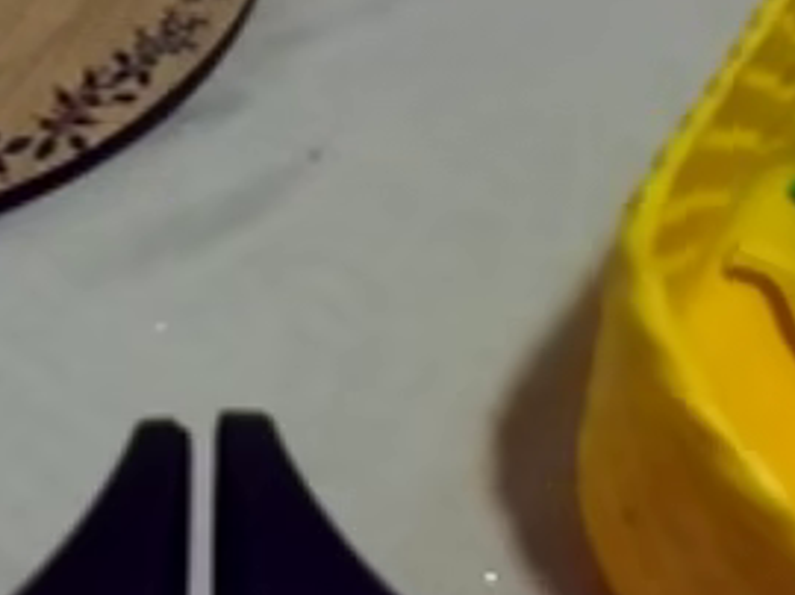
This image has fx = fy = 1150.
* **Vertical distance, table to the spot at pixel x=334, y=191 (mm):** 0
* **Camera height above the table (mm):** 272
